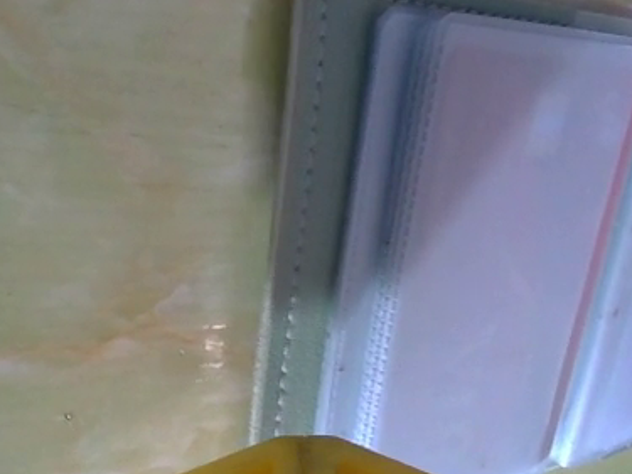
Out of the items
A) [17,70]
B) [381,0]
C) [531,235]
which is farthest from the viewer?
[531,235]

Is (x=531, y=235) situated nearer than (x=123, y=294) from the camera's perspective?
No

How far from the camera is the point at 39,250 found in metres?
0.085

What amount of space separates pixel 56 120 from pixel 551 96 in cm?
7.9

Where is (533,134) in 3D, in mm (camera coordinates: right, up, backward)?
(37, 17, -113)

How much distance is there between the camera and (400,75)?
98 millimetres

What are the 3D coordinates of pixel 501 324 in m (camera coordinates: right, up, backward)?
(0.035, -0.016, -0.125)

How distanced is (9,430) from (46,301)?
0.065 feet

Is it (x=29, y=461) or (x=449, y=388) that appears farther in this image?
(x=449, y=388)

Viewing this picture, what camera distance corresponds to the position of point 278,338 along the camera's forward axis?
0.359 feet

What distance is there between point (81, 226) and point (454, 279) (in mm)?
62

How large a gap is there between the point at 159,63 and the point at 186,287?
33 millimetres

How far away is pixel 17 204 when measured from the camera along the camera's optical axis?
8.2 centimetres

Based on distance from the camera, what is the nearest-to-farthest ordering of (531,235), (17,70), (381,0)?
(17,70)
(381,0)
(531,235)

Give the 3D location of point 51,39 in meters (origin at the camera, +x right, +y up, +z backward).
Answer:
(-0.032, 0.024, -0.078)

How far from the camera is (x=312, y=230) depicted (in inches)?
4.10

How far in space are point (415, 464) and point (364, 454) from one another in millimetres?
46

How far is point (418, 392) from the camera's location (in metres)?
0.120

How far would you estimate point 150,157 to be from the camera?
0.089 metres

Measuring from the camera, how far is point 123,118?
8.5 cm

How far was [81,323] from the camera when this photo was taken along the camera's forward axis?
9.1 centimetres

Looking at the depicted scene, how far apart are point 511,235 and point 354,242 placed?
32mm

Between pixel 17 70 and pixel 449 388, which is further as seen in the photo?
pixel 449 388
